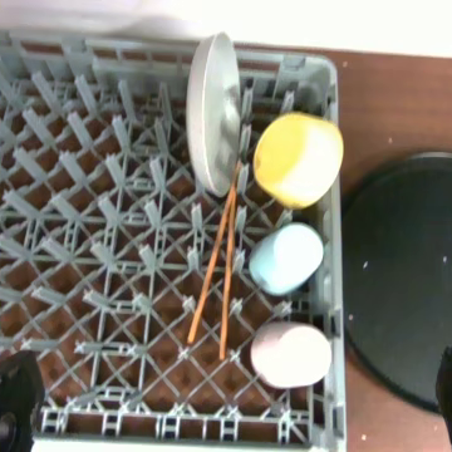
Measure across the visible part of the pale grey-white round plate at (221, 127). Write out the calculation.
True size ≈ 17.8 cm
Opposite edges: (211, 192), (215, 35)
Size in pixels = √((215 − 211)² + (192 − 35)²) = 157 px
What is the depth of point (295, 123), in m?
0.47
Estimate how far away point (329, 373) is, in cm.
42.1
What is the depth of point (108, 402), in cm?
46.3
